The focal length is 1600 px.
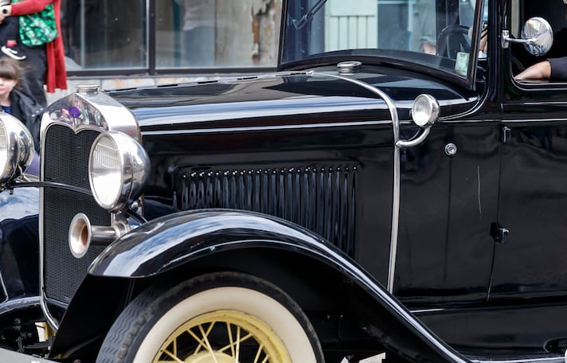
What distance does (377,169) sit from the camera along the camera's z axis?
5.52 meters

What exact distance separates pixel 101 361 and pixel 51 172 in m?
0.97

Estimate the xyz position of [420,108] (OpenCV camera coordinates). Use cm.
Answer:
(46, -25, 542)

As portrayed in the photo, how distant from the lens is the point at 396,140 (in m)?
5.50

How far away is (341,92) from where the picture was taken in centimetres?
565

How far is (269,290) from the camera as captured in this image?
199 inches

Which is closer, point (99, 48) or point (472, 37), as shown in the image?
point (472, 37)

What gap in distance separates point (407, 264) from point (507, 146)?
1.82 ft

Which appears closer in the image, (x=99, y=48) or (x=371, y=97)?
(x=371, y=97)

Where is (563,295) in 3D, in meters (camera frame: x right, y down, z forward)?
(1.04, 0.42, 5.90)

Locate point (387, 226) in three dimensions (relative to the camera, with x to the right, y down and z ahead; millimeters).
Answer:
(362, 157, 5574)

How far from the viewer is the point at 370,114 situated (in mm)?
5485

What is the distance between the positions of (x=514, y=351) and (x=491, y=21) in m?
1.21

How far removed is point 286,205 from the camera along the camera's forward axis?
5426 millimetres

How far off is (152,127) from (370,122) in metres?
0.76

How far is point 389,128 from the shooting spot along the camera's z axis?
5.50 meters

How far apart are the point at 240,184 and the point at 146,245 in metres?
0.61

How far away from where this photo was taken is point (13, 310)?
5.71 meters

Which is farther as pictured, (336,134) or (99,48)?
(99,48)

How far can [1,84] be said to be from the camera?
11103mm

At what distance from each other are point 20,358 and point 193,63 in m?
11.2
